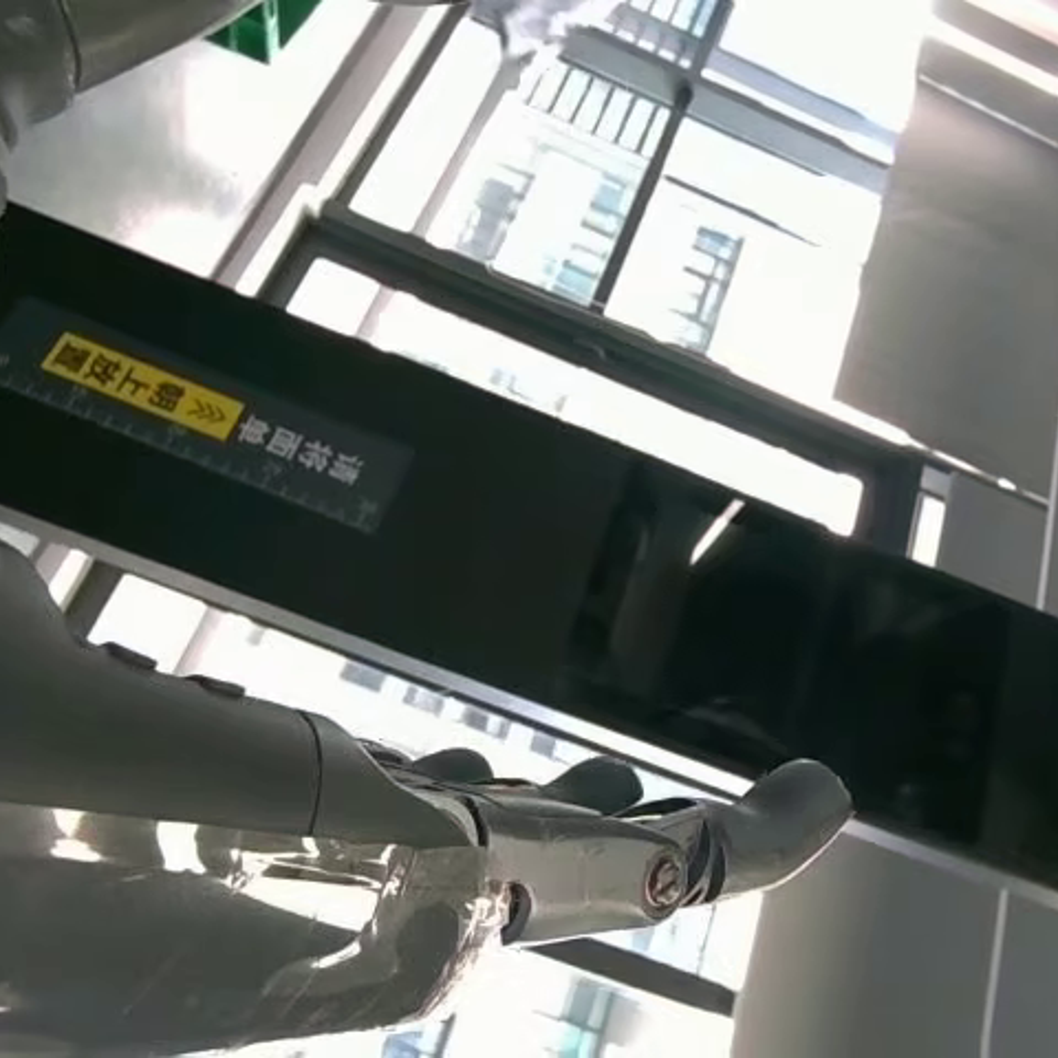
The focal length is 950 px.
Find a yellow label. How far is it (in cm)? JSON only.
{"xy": [117, 375], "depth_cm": 43.0}
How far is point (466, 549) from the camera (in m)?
0.446
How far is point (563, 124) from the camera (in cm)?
334.0
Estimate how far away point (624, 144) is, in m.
3.377
